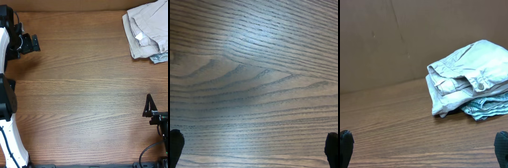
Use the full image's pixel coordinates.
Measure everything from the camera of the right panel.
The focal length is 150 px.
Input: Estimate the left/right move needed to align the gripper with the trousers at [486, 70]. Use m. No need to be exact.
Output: right: 0.15 m
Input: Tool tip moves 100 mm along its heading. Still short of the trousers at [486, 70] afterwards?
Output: yes
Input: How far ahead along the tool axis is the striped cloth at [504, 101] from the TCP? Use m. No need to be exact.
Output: 0.23 m
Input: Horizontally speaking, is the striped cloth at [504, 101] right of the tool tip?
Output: yes
